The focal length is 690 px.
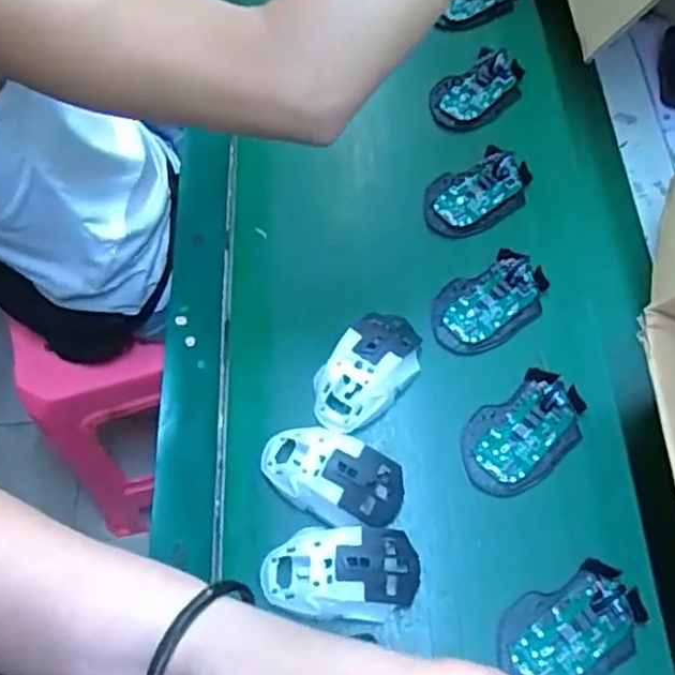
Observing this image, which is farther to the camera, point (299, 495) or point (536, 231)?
point (536, 231)

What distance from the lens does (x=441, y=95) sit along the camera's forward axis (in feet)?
2.458

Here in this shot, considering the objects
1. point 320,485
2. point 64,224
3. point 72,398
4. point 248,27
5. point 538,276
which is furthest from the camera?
point 72,398

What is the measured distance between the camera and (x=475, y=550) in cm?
52.8

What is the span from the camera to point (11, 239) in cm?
71.9

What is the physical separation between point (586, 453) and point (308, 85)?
0.356m

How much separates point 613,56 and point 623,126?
0.102 meters

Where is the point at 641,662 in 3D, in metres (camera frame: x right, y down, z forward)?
(0.221, 0.236, 0.479)

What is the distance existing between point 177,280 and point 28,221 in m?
0.163

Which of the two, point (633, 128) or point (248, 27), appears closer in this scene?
point (248, 27)

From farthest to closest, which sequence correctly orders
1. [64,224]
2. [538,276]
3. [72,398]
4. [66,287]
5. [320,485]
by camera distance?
1. [72,398]
2. [66,287]
3. [64,224]
4. [538,276]
5. [320,485]

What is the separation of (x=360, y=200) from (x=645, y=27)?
1.293 feet

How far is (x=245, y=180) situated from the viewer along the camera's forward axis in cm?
70.7

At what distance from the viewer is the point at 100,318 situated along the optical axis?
33.99 inches

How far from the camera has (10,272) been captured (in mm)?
799

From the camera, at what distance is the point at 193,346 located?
62.0cm

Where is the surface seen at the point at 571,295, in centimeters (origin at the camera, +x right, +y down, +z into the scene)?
(21.7, -3.9, 63.0)

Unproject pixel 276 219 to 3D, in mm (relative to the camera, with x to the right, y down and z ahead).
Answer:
(-60, -117, 689)

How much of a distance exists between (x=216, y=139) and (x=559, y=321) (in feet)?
1.269

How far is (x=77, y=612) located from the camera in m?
0.270

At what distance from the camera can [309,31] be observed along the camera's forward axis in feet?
1.470

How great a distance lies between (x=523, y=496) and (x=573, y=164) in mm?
362

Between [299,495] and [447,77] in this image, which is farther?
[447,77]
